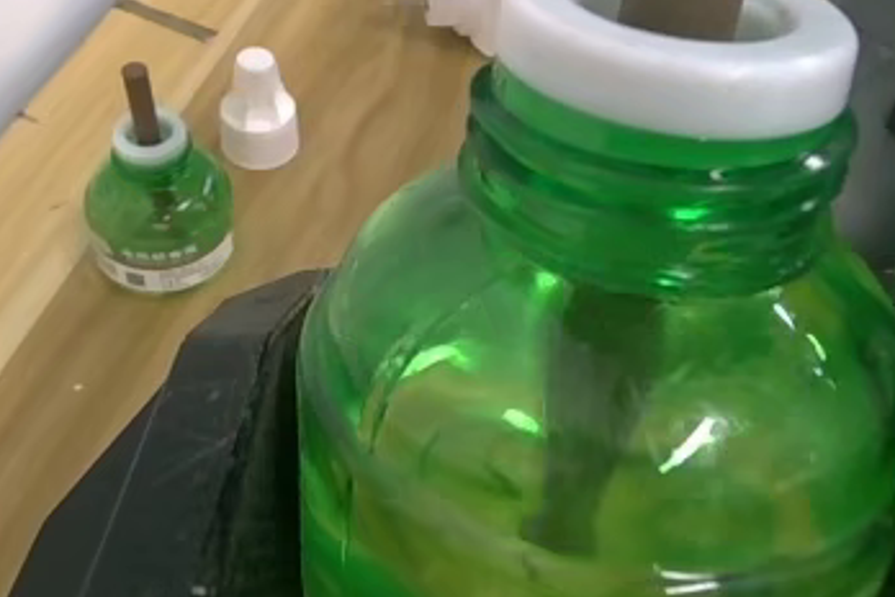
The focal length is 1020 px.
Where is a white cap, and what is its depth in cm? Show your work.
Location: (261, 111)
Opposite edges: (219, 108), (294, 108)
Span in pixels = 294 - 219 = 75 px
Real span: about 2.8 cm
Depth = focal length * real span / span in pixels = 1020 * 2.8 / 75 = 38.1 cm
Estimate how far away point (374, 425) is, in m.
0.067
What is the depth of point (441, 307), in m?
0.068
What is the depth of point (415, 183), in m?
0.079
